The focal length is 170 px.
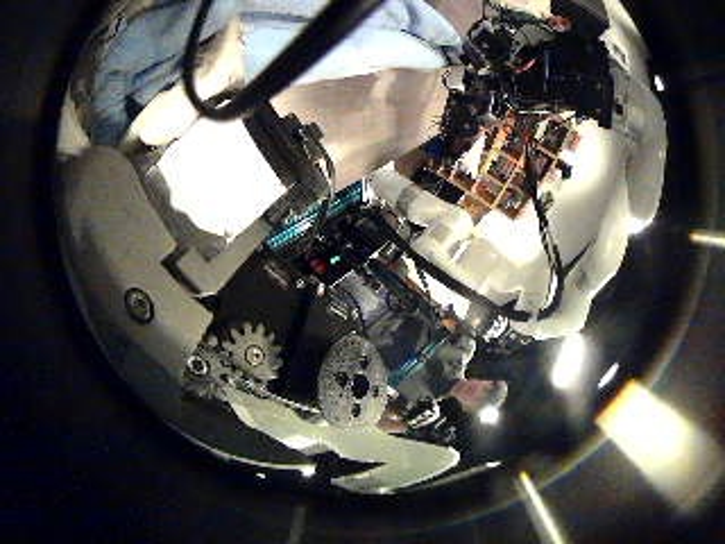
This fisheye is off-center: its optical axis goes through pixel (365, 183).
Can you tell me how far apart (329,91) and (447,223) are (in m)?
0.356

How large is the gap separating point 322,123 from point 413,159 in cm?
209.7

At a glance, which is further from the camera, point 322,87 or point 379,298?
point 379,298

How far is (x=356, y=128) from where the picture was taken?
28.8cm

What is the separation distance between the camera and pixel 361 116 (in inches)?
11.02

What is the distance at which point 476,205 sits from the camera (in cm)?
237.5

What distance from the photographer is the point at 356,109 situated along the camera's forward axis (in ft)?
0.873

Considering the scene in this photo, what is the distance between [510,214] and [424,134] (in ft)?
8.137

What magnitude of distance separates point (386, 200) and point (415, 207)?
0.330 ft

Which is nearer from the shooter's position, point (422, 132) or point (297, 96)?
point (297, 96)

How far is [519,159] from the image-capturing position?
157.5 cm

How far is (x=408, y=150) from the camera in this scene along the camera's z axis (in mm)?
446

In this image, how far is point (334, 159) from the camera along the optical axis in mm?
292

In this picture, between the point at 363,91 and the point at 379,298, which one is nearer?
the point at 363,91

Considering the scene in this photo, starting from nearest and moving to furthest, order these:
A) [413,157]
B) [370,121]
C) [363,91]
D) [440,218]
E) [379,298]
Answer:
[363,91] → [370,121] → [440,218] → [379,298] → [413,157]

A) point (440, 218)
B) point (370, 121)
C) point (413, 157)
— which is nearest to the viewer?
point (370, 121)

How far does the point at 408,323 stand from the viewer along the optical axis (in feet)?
2.162

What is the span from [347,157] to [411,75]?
8.20 inches

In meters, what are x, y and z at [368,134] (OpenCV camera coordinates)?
(0.006, -0.091, 0.315)

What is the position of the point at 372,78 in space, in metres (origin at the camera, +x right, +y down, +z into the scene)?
(0.012, -0.170, 0.251)

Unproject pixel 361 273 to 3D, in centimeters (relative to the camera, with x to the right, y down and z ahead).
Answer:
(-0.9, 22.1, 39.3)

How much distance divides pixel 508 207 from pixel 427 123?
2.494 metres

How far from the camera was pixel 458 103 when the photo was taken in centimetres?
21.5
